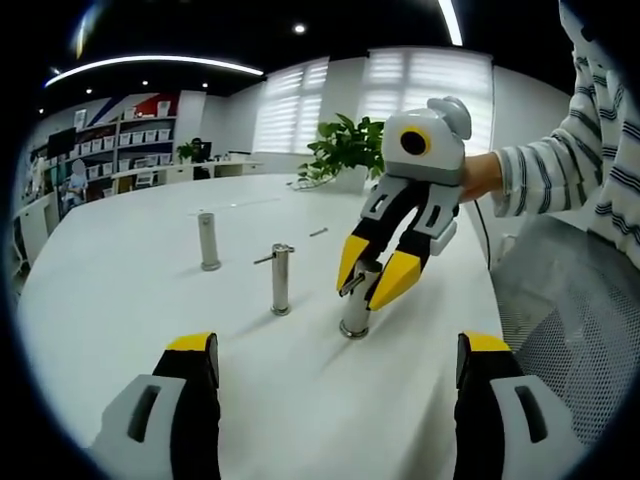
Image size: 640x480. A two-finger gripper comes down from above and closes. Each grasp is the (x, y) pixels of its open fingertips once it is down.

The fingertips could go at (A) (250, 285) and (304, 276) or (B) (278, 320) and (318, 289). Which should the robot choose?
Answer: A

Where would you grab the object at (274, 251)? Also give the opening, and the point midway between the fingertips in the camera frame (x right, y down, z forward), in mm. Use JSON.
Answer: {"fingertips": [[251, 273], [309, 288]], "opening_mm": 53, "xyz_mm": [-46, 30, 169]}

